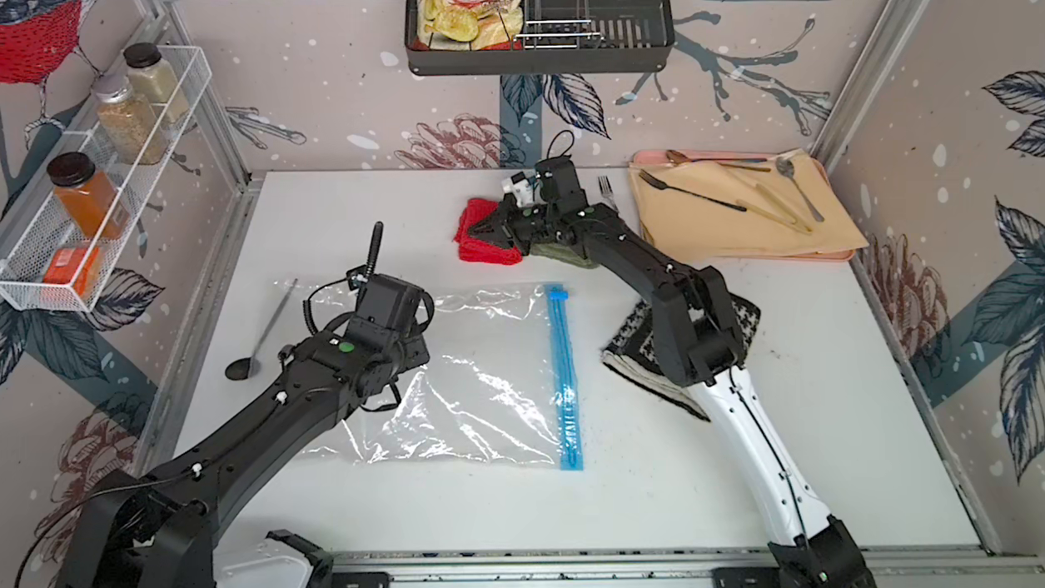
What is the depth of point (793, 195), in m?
1.184
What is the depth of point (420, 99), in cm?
116.4
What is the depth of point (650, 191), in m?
1.205
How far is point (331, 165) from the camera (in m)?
1.282
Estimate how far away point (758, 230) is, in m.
1.142
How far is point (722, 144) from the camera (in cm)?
125.1
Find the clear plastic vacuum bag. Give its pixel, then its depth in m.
(495, 387), 0.877 m
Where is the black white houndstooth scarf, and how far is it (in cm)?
(633, 349), 92.9 cm
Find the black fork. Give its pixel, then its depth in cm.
(654, 180), 122.2 cm
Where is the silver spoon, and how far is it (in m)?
(784, 166), 1.228 m
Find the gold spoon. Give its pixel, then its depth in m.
(674, 156), 1.247 m
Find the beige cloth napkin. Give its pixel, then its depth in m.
(780, 203), 1.170 m
